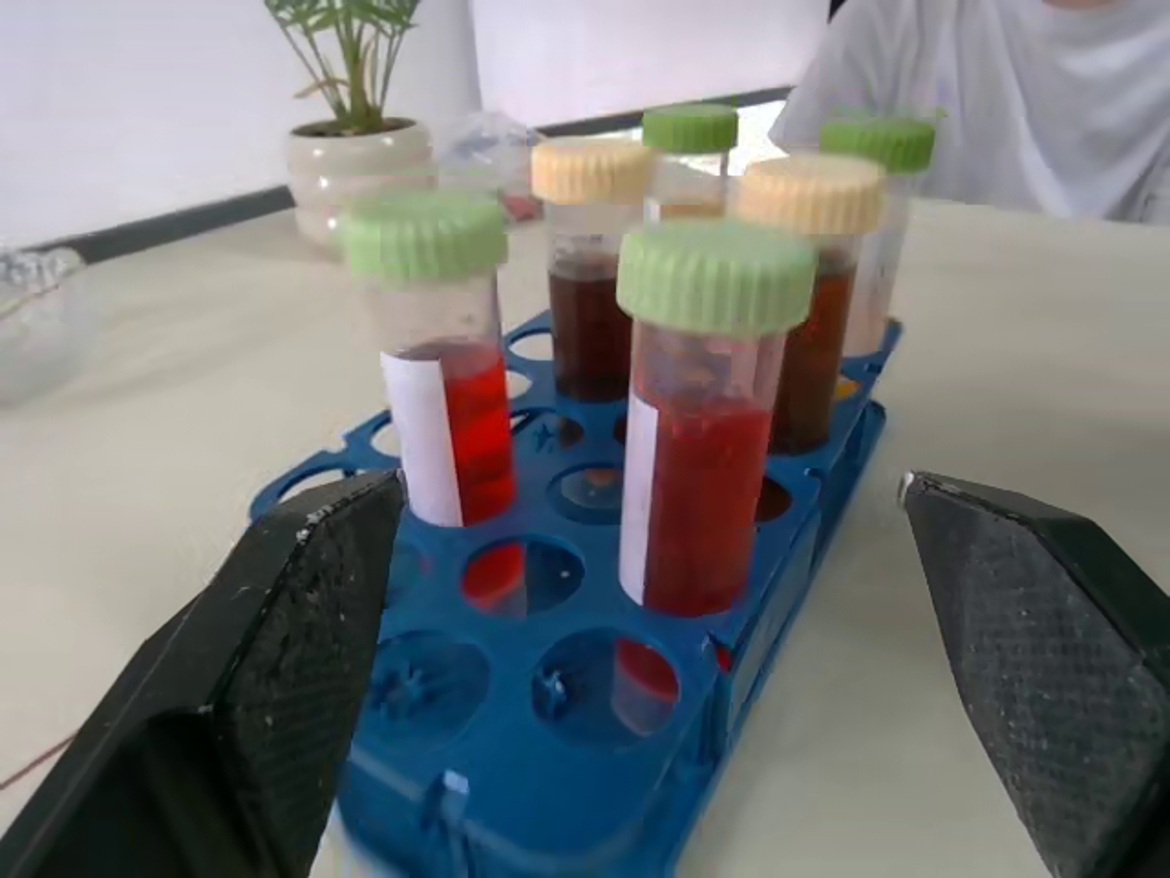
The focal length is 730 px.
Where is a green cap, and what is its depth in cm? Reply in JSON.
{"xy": [691, 275], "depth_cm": 12.0}
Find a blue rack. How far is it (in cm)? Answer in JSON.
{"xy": [501, 760], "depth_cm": 12.6}
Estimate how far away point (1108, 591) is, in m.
0.064
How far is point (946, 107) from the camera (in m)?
0.807
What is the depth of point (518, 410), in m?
0.227
